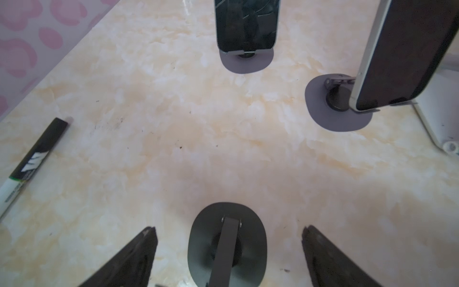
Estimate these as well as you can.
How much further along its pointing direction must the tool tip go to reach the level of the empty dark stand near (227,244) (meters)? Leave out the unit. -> 0.032
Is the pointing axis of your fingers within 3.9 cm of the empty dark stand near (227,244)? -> no
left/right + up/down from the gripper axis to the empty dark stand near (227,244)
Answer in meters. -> 0.001 to the left; 0.056 down
